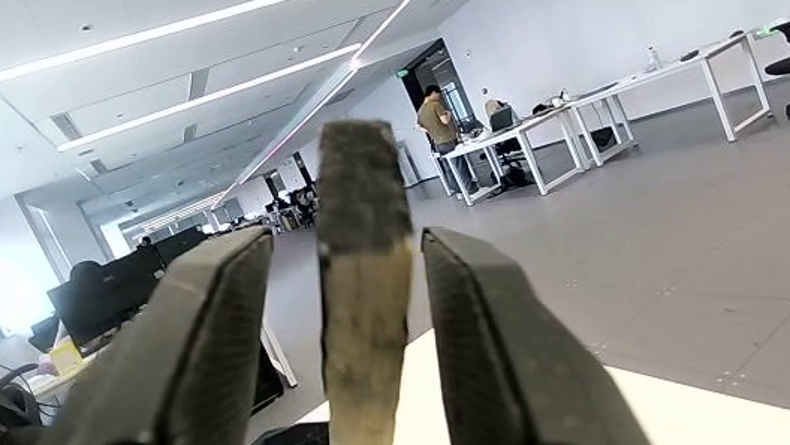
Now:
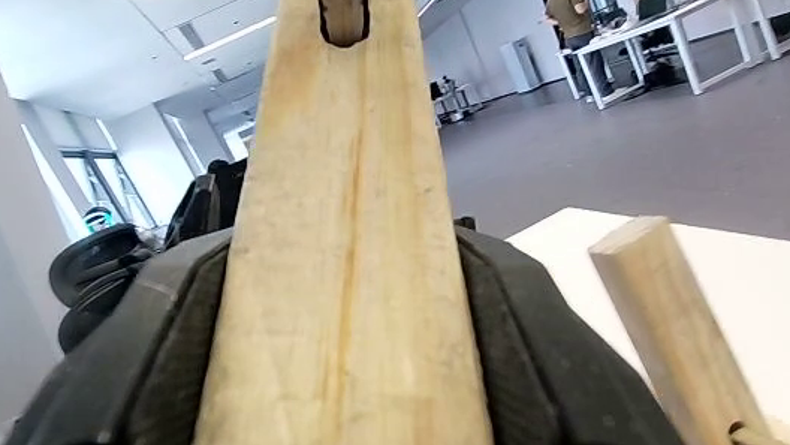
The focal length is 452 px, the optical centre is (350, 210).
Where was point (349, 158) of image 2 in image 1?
moved
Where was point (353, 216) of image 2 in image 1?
out of view
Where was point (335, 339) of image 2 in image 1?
out of view
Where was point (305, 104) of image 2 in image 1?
out of view
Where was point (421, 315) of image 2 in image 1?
moved
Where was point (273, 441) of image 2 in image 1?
out of view
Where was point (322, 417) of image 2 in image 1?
out of view
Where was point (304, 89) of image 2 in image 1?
moved
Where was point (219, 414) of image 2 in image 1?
moved
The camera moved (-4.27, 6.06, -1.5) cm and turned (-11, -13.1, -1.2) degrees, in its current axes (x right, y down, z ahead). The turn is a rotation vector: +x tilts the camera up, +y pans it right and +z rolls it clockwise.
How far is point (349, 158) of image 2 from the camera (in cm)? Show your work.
In image 1: it moved, so can't triangulate
Depth by eye ~ 8.4 cm
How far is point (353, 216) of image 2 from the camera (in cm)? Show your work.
In image 1: out of view, so can't triangulate
Depth by eye ~ 7.8 cm
